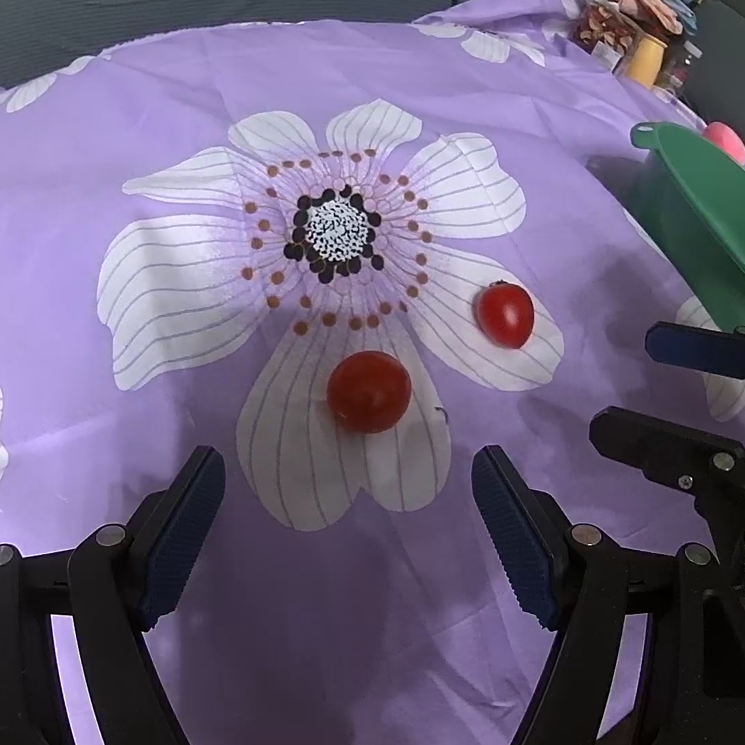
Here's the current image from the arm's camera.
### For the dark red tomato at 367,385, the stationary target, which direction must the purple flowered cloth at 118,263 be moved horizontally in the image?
right

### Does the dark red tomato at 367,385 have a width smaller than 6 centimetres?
Yes.

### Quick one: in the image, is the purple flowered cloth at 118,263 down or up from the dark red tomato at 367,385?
up

